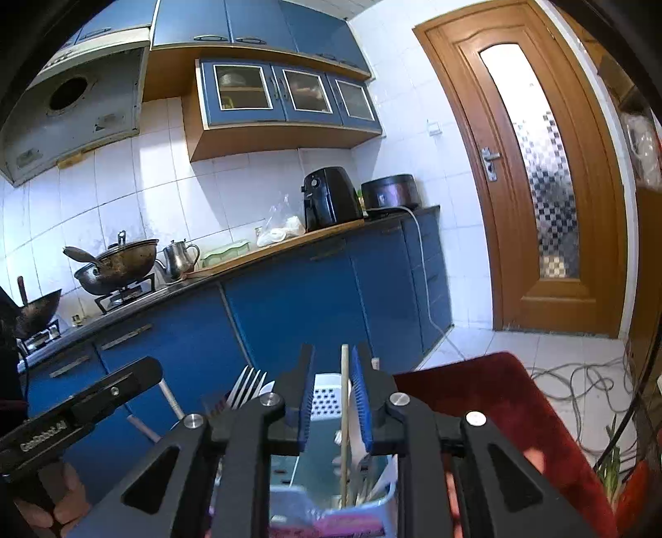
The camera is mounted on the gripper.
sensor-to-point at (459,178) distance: 117.1cm.
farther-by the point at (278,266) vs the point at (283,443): 65.3cm.
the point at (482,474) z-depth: 4.3cm.
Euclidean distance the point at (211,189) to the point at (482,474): 126.2cm.
